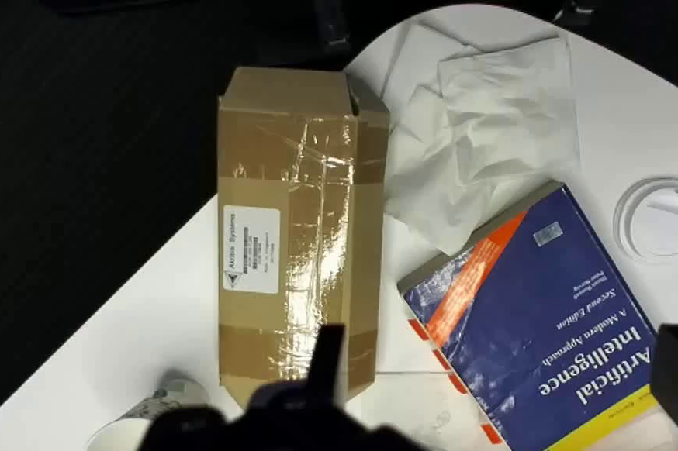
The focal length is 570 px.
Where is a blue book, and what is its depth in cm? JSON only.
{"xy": [529, 316], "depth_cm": 53.9}
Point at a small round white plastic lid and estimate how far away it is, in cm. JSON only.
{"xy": [660, 214], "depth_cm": 55.4}
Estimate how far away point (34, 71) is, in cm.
119.8
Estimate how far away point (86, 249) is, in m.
1.278
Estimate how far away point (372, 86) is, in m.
0.524
